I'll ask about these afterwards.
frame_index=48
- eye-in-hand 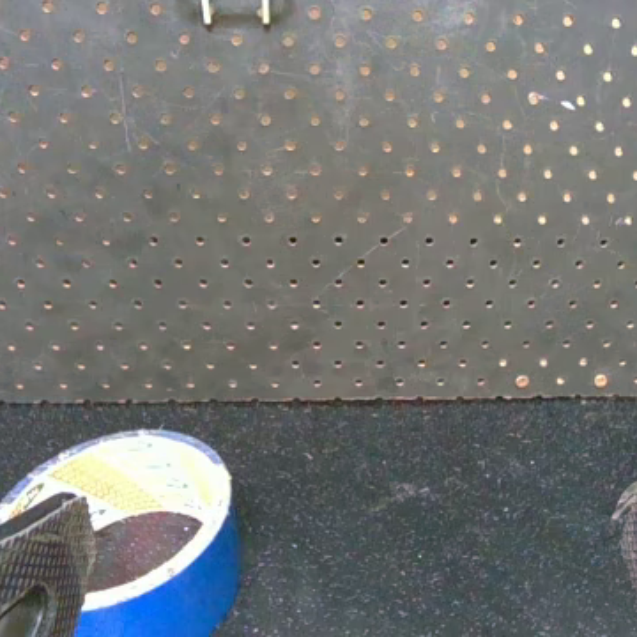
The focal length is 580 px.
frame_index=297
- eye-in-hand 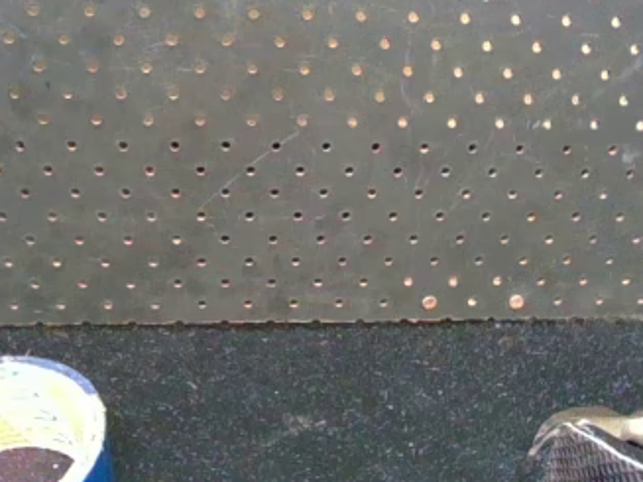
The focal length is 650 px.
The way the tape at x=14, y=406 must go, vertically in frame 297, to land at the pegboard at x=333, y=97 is up.
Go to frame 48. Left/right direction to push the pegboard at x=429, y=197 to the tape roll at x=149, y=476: left.
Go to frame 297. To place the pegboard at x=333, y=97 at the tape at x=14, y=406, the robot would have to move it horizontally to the left in the image.
